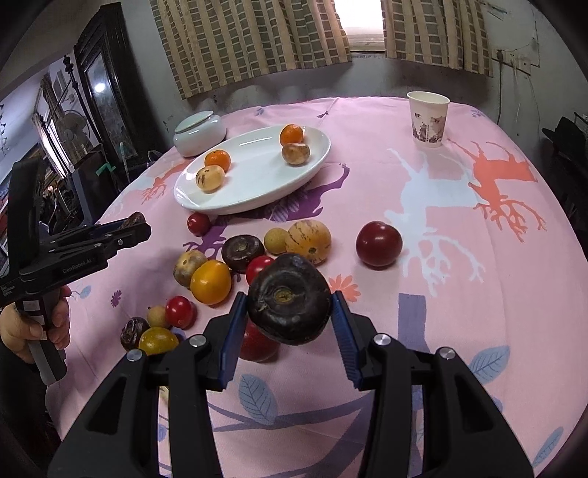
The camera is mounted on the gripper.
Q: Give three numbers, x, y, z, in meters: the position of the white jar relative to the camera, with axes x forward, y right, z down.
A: 0.455, -0.206, -0.256
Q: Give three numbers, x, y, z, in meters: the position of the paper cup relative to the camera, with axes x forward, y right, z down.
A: 0.245, 0.200, -0.195
